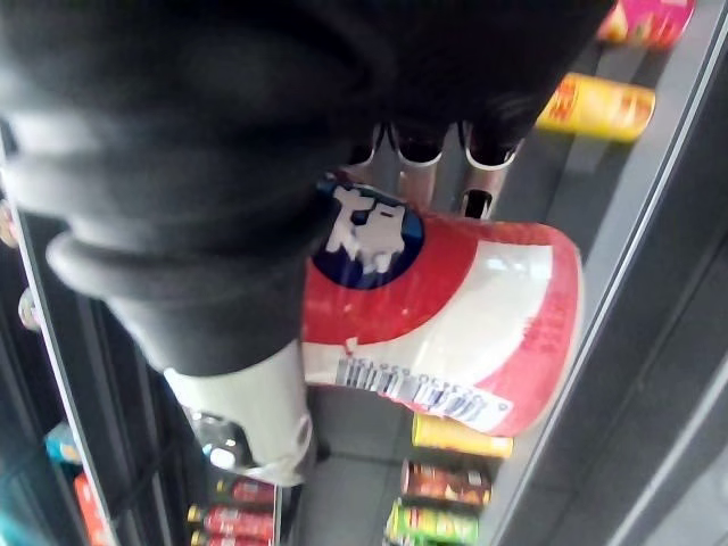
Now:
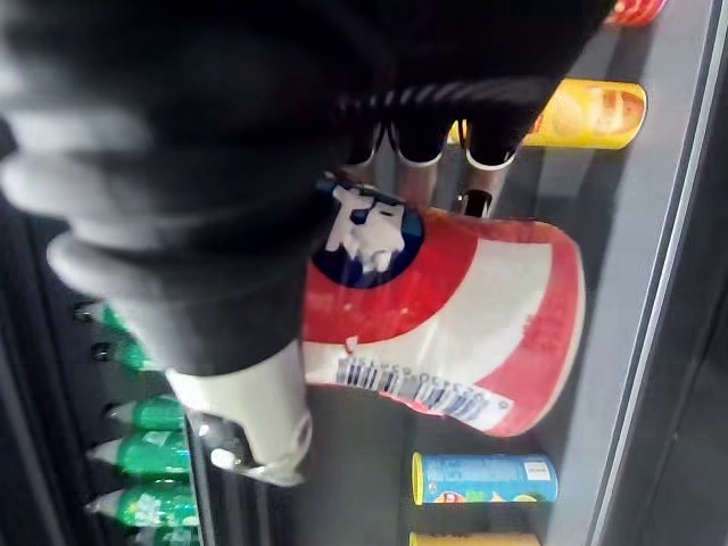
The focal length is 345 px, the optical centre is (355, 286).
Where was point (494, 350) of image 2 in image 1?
moved
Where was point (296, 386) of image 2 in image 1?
on the gripper
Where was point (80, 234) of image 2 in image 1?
on the gripper
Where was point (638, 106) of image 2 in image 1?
[646, 110]
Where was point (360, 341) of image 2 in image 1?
moved
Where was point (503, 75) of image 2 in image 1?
on the gripper
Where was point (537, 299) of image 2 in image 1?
moved
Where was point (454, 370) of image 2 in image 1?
moved
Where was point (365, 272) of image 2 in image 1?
moved
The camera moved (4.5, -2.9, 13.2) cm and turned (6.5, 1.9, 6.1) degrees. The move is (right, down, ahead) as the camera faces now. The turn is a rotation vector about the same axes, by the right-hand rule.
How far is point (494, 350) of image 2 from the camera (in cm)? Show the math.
Match in image 1: it moved, so can't triangulate
Depth by eye ~ 8.9 cm
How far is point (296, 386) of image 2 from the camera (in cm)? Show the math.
Match in image 1: it moves with the camera, so can't triangulate
Depth by eye ~ 7.9 cm
